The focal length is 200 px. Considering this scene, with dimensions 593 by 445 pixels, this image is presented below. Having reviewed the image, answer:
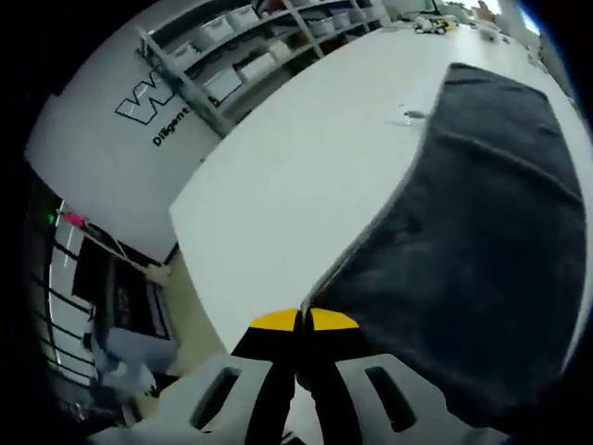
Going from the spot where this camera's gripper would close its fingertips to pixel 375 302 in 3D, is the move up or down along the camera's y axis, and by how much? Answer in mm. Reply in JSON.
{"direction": "down", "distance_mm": 30}

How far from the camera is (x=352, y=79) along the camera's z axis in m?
0.45

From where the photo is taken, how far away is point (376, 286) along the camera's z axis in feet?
0.60

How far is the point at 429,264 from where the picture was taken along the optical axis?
0.540 ft

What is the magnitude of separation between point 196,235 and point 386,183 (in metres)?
0.40

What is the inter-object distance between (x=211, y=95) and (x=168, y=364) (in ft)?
8.93

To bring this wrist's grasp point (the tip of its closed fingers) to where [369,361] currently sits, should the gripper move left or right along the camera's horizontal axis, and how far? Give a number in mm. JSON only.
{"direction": "right", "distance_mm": 30}

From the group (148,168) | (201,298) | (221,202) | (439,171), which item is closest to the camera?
(439,171)

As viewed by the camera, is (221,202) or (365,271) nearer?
(365,271)

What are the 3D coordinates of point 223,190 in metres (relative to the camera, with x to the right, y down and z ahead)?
(-0.182, -0.075, 0.442)

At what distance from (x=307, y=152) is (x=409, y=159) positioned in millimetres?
187

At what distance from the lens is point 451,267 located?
0.15 metres

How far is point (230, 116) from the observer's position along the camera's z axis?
208.4cm

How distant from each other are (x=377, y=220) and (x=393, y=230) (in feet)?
0.08

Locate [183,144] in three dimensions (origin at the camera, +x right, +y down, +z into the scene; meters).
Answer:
(-1.364, -0.912, 1.892)

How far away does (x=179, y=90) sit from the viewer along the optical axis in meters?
1.44

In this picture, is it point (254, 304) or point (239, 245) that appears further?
point (239, 245)

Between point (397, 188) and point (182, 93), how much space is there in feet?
7.38

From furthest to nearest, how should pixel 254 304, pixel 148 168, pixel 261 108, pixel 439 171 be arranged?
1. pixel 148 168
2. pixel 261 108
3. pixel 254 304
4. pixel 439 171

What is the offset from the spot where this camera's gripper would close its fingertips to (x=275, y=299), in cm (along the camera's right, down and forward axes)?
(-2.8, 4.8, 10.8)

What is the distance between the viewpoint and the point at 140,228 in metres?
1.74

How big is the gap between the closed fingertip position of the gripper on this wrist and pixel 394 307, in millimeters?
108

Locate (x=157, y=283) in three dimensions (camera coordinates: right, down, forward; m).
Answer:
(-1.651, 0.711, 1.749)

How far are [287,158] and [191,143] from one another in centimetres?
218.0

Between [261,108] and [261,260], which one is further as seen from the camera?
[261,108]

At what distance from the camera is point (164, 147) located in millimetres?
1743

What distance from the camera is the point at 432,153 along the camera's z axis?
21.9 cm
